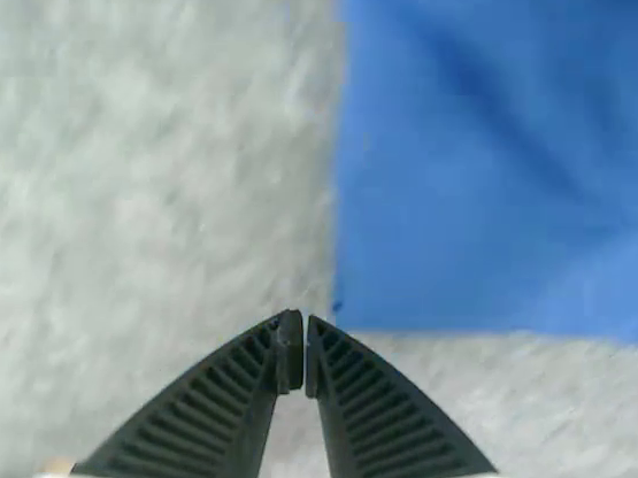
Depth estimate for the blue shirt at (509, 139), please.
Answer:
I'd estimate 183 millimeters.
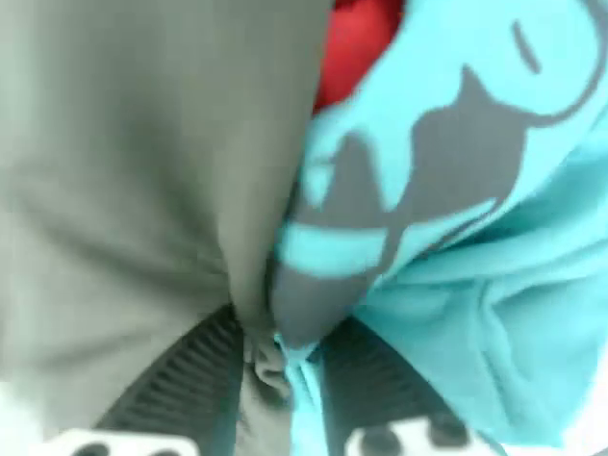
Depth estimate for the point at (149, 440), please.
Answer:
I'd estimate 76 millimeters.
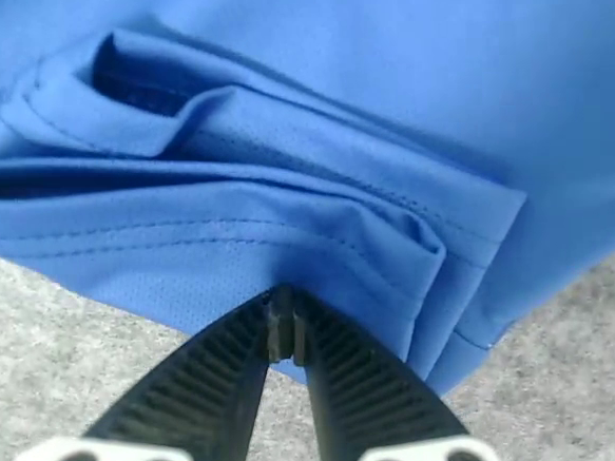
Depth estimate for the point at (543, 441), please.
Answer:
I'd estimate 150 millimeters.
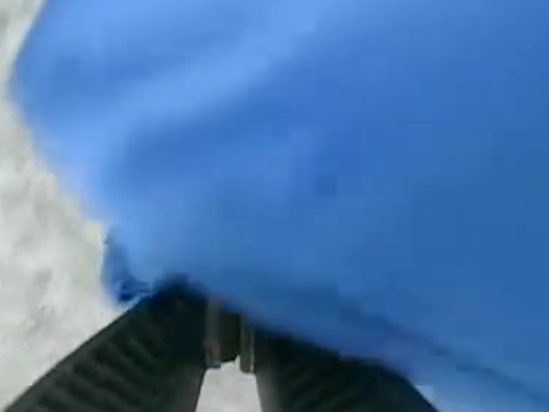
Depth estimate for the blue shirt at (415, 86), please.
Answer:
I'd estimate 100 millimeters.
